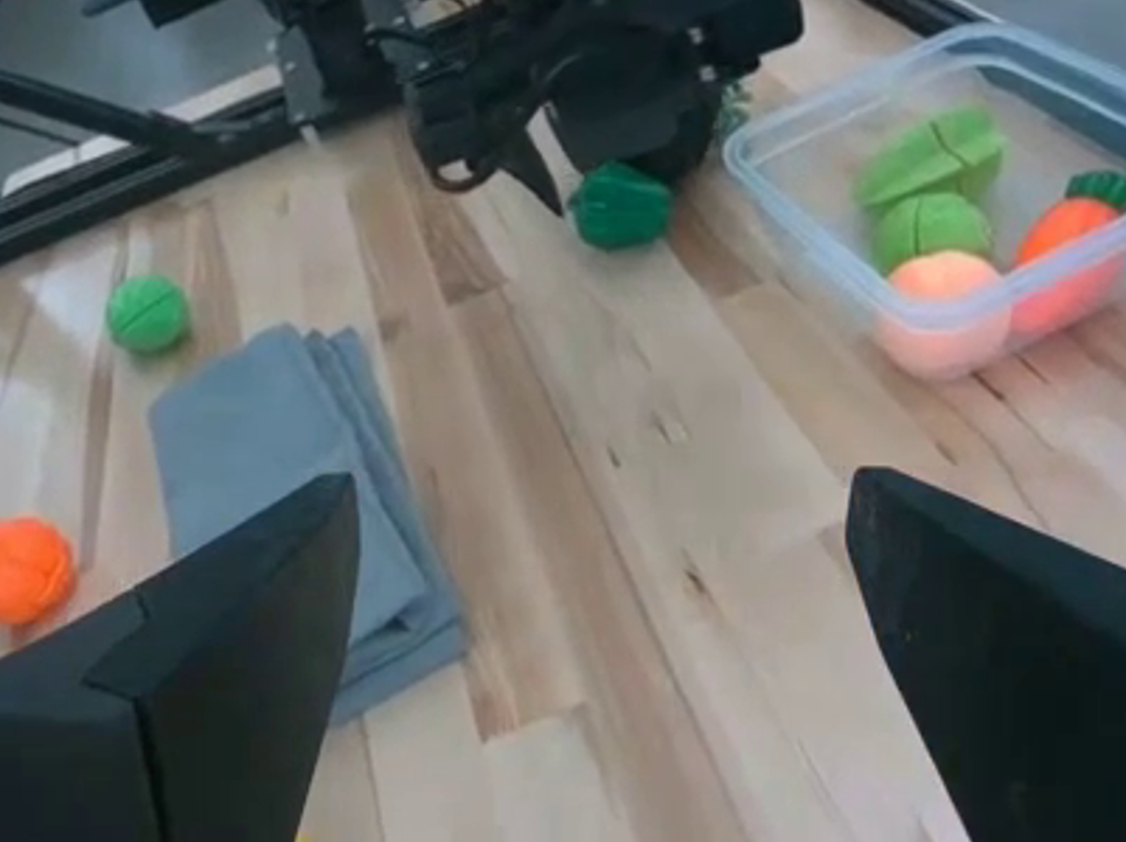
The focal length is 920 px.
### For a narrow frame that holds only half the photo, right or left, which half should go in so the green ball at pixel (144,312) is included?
Left

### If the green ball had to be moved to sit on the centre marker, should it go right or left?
Right

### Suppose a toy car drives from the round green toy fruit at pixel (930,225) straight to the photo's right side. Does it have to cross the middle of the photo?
No

